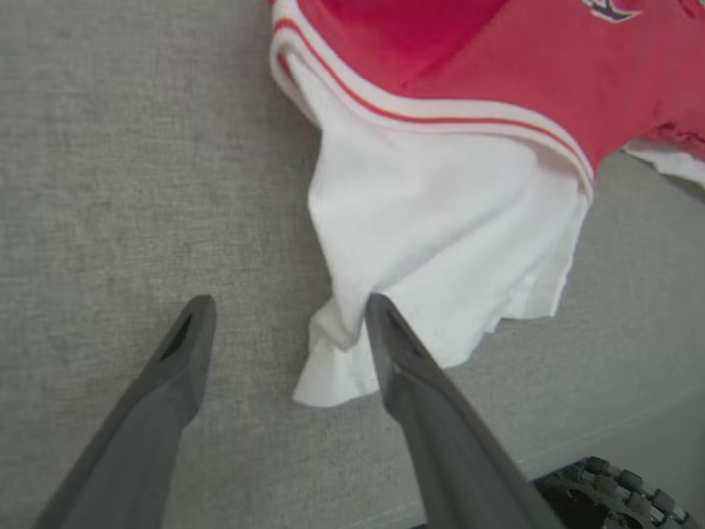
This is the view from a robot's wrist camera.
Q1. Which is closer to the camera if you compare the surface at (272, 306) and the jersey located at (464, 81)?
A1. The surface at (272, 306)

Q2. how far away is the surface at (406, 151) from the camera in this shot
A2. 13.0 cm

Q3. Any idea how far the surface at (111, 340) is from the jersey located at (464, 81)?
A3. 14.6 cm

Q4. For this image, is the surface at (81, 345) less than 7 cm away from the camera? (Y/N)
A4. N

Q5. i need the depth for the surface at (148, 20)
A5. 11.7 cm

